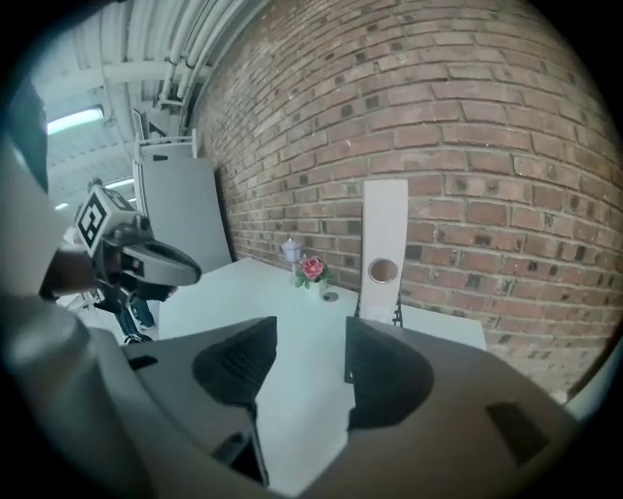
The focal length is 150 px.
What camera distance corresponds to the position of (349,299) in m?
0.47

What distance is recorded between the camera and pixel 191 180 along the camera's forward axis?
78.0cm

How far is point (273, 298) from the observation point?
52.3cm

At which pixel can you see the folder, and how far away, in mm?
(383, 244), 130 mm

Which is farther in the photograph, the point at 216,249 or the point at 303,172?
the point at 216,249

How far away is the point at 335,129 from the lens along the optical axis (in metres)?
0.37

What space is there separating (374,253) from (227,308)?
0.56m

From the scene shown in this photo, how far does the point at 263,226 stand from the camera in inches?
30.23

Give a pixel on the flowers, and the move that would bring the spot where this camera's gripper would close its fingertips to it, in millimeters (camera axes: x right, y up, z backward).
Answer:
(312,269), offset (13, -14, -345)

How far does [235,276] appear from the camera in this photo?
2.439 ft

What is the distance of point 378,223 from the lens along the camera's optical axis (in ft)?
0.42

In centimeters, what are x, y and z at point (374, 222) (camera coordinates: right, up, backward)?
(5.9, 2.3, -13.0)

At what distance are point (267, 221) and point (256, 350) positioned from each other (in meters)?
0.71

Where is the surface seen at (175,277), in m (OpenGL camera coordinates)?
(-0.166, -0.036, -0.141)

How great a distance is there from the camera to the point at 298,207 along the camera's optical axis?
22.28 inches

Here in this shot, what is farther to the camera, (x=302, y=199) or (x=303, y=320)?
(x=302, y=199)

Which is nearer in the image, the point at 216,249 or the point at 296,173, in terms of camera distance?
the point at 296,173

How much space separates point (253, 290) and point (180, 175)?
0.90m

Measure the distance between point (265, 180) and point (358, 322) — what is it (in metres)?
0.71

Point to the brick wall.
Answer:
(468, 146)
